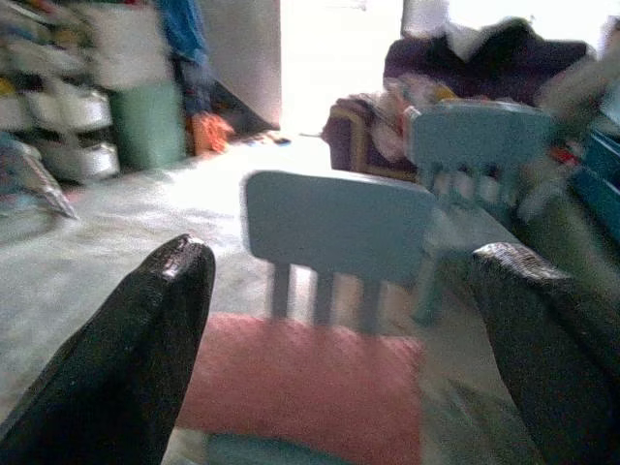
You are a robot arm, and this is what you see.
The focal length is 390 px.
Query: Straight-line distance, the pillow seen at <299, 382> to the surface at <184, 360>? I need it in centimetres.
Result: The surface at <184, 360> lies at a distance from the pillow seen at <299, 382> of about 63.6 cm.
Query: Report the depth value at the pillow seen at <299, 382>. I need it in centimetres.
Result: The distance from the camera to the pillow seen at <299, 382> comes out to 67.4 cm.
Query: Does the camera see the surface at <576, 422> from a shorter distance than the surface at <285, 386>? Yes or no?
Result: Yes
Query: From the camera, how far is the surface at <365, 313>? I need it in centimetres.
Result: Along the camera's viewing axis, the surface at <365, 313> is 80.6 cm out.
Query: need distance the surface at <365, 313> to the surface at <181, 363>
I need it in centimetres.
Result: A straight line from the surface at <365, 313> to the surface at <181, 363> would be 75.3 cm long.
